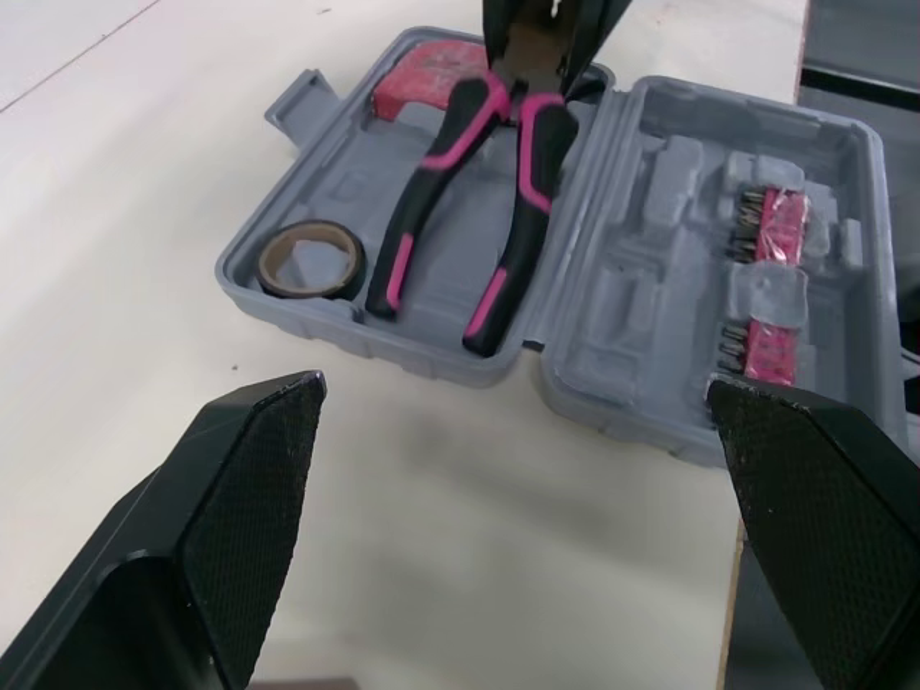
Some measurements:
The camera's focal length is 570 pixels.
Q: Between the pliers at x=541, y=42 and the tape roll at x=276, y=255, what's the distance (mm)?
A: About 133mm.
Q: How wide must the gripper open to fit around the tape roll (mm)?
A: About 41mm.
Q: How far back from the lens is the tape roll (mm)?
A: About 228mm.
